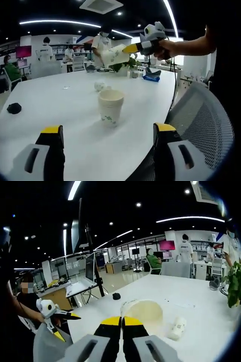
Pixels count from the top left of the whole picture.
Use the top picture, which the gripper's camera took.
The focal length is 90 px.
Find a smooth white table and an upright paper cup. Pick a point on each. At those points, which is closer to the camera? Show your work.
Smooth white table: pixel (33, 109), depth ~ 29.9 cm
Upright paper cup: pixel (110, 106), depth ~ 22.2 cm
Depths: 22.2 < 29.9
Answer: upright paper cup
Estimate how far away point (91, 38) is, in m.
5.512
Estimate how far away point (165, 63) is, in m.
3.505
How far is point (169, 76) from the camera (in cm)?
104.7
